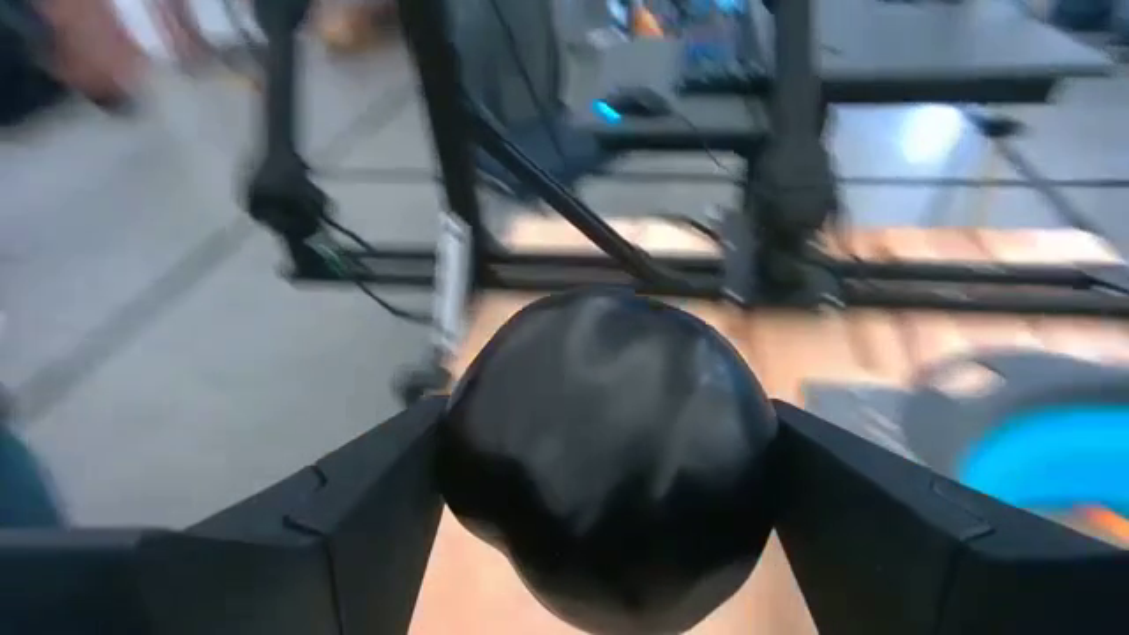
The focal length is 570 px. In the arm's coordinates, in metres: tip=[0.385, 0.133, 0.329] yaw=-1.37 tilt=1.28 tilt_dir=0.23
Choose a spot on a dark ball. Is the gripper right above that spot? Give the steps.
Dark ball: pixel (605, 448)
Where the gripper would land: (614, 418)
Error right in the image ≈ -0.002 m
Error up in the image ≈ -0.024 m
Image right, in the arm's axes = (cos(yaw), sin(yaw)) = (cos(-1.37), sin(-1.37)) = (0.199, -0.980)
Image up, in the arm's axes = (-sin(yaw), cos(yaw)) = (0.980, 0.199)
Move = error right × image right + error up × image up = -0.002 × (0.199, -0.980) + (-0.024) × (0.980, 0.199) = (-0.024, -0.003) m
Target = tip + move = (0.385, 0.133) + (-0.024, -0.003) = (0.361, 0.130) m
Distance to move = √((-0.024)² + (-0.003)²) = 0.024 m
Lined up (within 0.02 m)? 0.024 ≥ 0.02, so no
